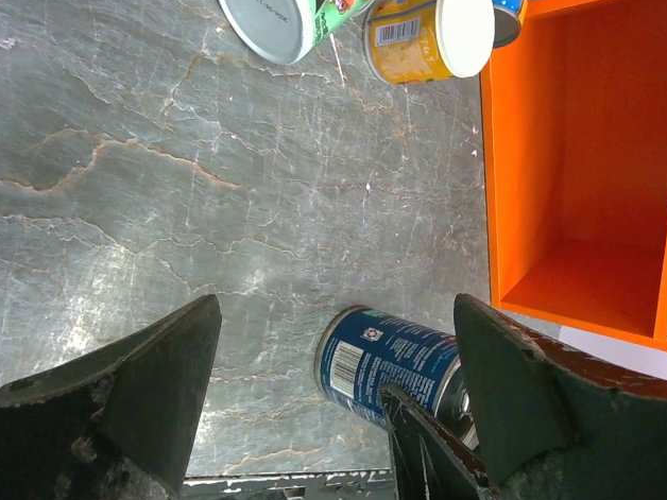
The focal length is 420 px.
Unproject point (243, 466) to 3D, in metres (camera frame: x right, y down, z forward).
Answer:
(-0.064, 0.155, 0.295)

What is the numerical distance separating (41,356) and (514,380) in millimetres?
211

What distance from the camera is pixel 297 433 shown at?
12.93 inches

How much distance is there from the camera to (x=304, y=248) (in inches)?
11.96

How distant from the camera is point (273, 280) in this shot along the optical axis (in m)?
0.289

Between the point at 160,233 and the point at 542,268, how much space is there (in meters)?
0.535

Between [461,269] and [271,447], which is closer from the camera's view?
[271,447]

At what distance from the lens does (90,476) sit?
0.075 metres

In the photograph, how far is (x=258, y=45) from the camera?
0.240 metres

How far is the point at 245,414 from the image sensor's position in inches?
11.40

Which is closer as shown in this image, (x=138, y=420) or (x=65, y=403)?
(x=65, y=403)

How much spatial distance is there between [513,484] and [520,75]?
1.614ft

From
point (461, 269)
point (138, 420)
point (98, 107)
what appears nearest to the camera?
point (138, 420)

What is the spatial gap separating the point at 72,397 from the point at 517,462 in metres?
0.093

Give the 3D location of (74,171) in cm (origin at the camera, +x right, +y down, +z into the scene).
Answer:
(-12.3, -3.7, 19.7)

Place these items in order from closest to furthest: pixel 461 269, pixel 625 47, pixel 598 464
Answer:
pixel 598 464 → pixel 461 269 → pixel 625 47

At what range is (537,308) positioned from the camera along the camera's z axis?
501 millimetres

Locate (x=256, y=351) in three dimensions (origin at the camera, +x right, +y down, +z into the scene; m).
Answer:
(-0.053, 0.071, 0.288)

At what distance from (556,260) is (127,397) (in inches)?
24.95

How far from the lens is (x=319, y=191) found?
0.305m

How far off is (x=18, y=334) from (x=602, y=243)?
0.698m

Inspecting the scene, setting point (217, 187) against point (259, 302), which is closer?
point (217, 187)

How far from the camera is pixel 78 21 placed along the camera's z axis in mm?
189
